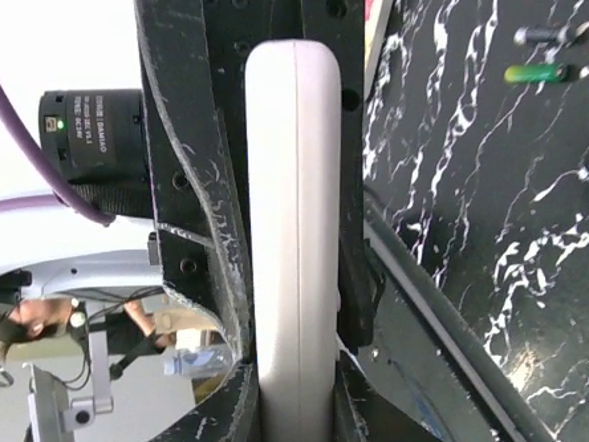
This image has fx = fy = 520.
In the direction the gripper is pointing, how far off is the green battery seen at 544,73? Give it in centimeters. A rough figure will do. 22cm
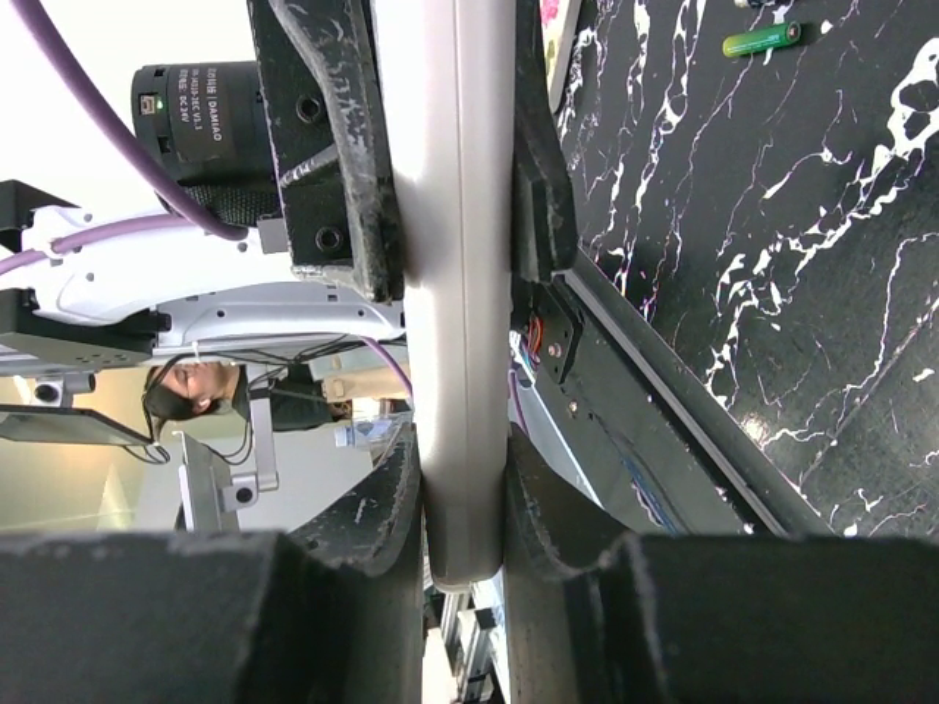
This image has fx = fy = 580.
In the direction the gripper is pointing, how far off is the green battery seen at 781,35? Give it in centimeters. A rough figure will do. 21cm
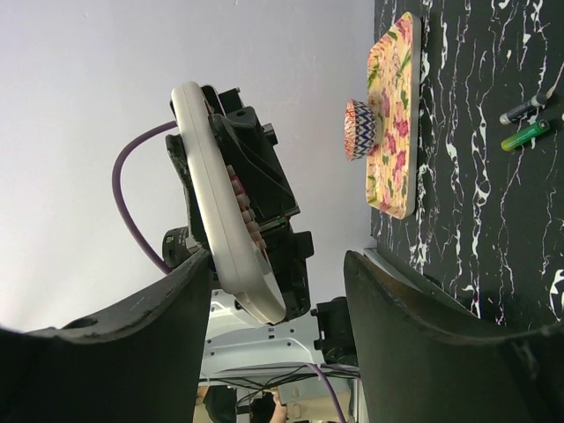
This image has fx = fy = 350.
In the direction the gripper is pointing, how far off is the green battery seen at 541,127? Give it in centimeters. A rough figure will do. 14cm
